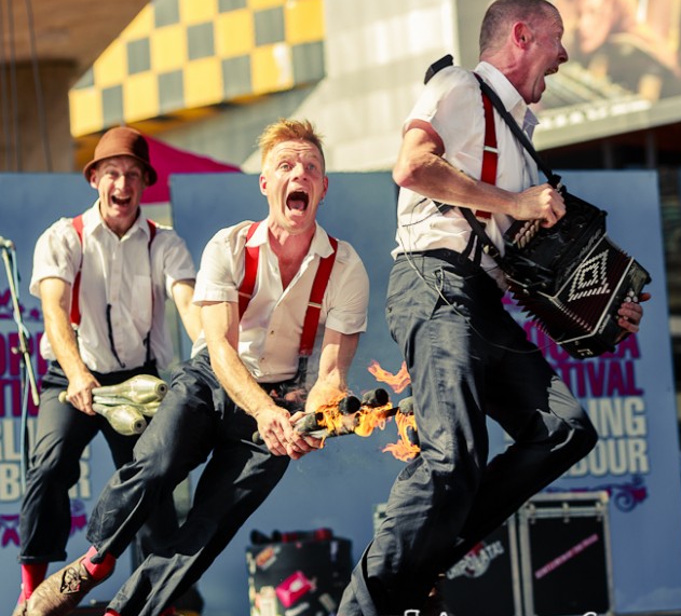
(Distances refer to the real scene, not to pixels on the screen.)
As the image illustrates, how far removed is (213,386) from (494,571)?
295cm

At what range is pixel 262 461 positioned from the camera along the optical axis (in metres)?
4.89

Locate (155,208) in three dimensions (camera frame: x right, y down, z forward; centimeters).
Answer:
(-101, -54, 798)

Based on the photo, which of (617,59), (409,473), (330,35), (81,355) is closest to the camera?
(409,473)

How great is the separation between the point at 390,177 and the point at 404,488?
3.55 meters

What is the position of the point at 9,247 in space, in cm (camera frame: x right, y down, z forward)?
(-146, -27, 642)

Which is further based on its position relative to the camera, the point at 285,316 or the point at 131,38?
the point at 131,38

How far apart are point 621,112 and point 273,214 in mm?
13364

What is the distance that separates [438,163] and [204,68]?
74.9ft

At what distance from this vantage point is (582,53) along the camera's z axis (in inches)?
696

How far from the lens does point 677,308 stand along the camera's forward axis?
52.5 feet

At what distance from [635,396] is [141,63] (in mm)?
20719

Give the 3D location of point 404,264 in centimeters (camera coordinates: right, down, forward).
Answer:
(20, -13, 450)

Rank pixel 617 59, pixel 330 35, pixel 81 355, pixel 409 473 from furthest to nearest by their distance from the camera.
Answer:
pixel 330 35 > pixel 617 59 > pixel 81 355 > pixel 409 473

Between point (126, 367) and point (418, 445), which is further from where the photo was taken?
point (126, 367)

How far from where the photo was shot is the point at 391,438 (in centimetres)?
715

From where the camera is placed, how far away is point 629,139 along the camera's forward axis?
19.0 m

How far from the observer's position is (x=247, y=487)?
4.87 meters

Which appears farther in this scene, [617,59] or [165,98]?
[165,98]

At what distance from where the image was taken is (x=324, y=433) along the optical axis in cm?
441

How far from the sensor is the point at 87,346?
5.90 metres

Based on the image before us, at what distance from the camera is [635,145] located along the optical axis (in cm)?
1920

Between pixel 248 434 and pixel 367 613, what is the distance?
891mm
